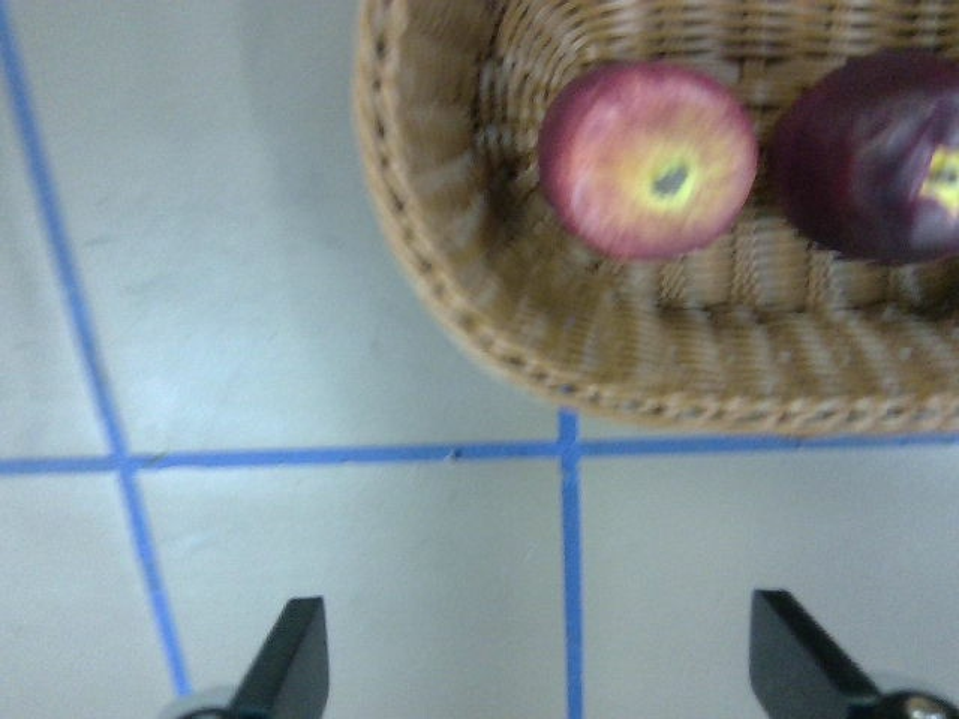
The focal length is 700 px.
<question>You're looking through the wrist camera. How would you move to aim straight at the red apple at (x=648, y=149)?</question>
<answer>right 4.4 centimetres, up 12.0 centimetres</answer>
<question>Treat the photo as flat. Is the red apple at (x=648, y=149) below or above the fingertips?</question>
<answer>above</answer>
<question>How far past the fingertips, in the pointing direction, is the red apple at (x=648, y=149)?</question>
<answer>9.0 centimetres</answer>
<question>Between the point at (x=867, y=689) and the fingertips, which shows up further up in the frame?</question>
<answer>the fingertips</answer>
